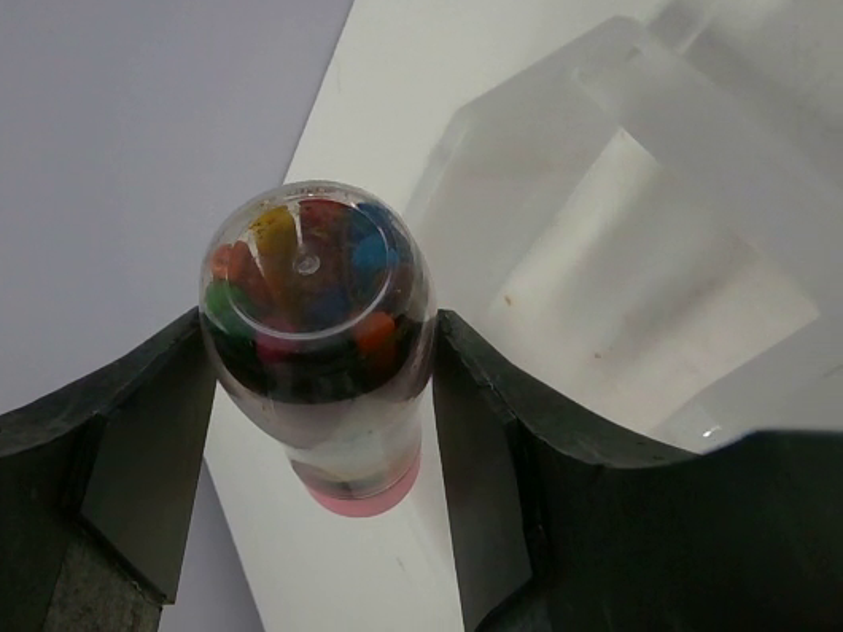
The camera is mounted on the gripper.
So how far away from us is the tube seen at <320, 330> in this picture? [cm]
11.3
